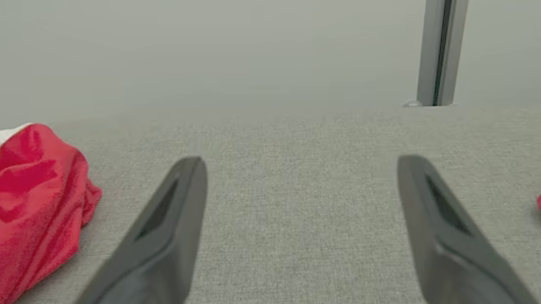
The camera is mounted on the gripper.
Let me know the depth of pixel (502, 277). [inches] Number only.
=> 2.8
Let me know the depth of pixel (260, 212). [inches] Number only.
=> 12.9
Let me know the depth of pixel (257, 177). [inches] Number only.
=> 14.7
